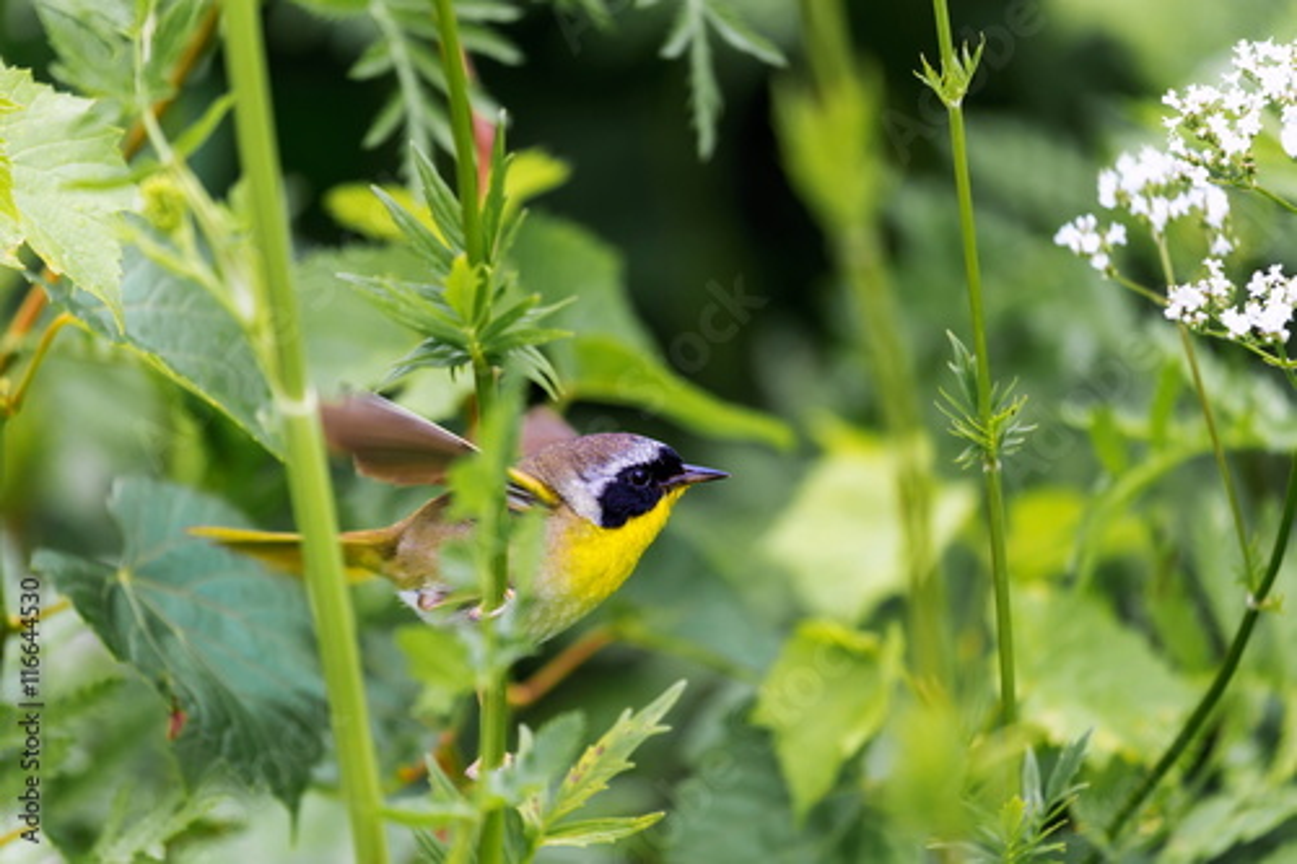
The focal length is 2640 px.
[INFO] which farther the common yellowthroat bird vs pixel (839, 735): Pixel (839, 735).
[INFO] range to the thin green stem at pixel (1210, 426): 0.564 m.
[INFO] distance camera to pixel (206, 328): 0.647 m.
